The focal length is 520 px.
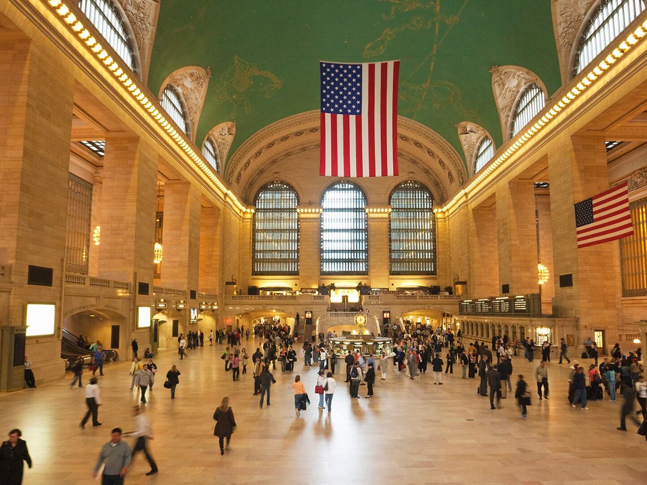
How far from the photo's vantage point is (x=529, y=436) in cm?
880

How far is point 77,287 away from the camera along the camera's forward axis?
18005 millimetres

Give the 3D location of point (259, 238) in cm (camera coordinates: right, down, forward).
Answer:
(-603, -40, 4850)

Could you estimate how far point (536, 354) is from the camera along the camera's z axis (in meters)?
23.0

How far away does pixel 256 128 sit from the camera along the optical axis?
38212 millimetres

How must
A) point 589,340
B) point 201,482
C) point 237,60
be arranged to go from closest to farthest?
point 201,482 < point 589,340 < point 237,60

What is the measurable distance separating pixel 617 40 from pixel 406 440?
16.6m

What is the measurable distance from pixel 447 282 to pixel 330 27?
27342 millimetres

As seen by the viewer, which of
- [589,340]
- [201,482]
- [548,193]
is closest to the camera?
[201,482]

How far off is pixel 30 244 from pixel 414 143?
109 ft

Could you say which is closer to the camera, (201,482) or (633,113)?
(201,482)

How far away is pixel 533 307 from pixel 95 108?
21.0 meters

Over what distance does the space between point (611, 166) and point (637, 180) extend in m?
2.26

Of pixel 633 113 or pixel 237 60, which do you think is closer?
pixel 633 113

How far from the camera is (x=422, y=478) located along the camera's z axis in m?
6.71

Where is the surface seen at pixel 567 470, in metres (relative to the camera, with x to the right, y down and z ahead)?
(3.32, 3.10, 6.92)

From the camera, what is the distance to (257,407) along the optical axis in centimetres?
1164

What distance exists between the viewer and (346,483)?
6553 mm

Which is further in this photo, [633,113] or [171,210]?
[171,210]

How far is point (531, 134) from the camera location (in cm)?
2639

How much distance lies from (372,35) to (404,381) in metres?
19.1

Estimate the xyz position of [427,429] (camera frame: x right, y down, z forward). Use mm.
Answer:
(1934, 3451, 9474)

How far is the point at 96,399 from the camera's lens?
31.6 feet
